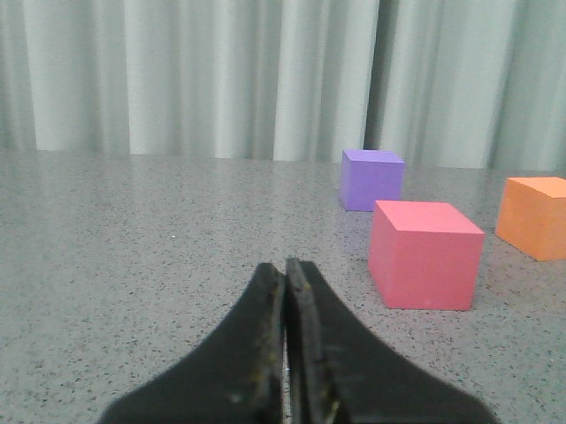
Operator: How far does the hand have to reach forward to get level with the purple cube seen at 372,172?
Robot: 35.8 centimeters.
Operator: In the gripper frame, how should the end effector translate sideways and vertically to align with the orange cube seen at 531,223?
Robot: 23.1 centimeters to the right, 9.4 centimeters down.
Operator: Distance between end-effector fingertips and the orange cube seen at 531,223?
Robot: 36.5 centimeters.
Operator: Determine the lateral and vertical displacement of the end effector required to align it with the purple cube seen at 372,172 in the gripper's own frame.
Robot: 10.3 centimeters to the right, 7.4 centimeters down.
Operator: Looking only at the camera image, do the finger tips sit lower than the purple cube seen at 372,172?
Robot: Yes.
